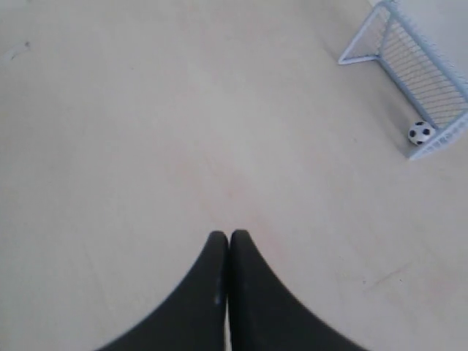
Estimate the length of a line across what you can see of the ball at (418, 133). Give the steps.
Actual span ≈ 3.4 cm
Edges: (411, 141), (428, 124)
Span in pixels = √((428 − 411)² + (141 − 124)²) = 24 px
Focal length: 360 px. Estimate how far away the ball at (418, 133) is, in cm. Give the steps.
Depth = focal length × actual span ÷ span in pixels = 360 × 3.4 ÷ 24 = 51.0 cm
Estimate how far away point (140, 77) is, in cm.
50.5
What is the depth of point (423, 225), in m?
0.483
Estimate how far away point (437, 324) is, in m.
0.412
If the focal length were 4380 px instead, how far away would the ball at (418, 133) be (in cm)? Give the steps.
Depth = focal length × actual span ÷ span in pixels = 4380 × 3.4 ÷ 24 = 620.5 cm
